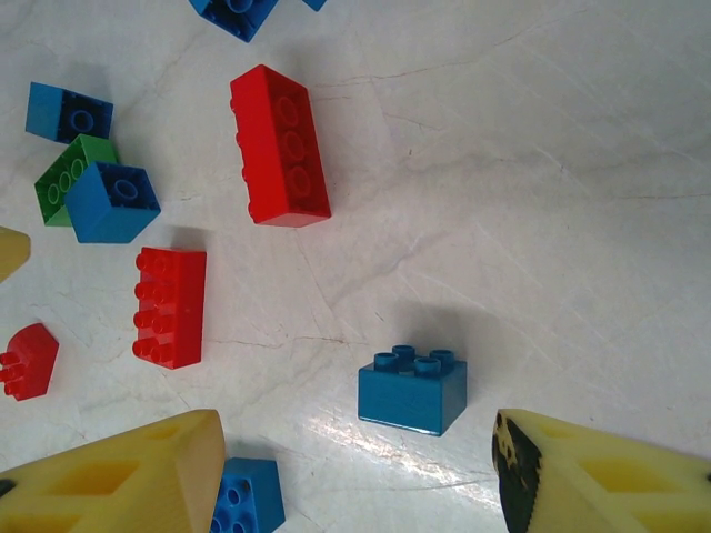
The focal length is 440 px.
From which side of the photo should a sideways-moving cover start so that the green brick seen at 87,149 stays visible longer than the blue square brick seen at 250,505, left or right?
right
If x-coordinates increased from the right edge toward the left edge, would the blue square brick seen at 250,505 have a lower x-coordinate than the green brick seen at 87,149?
yes
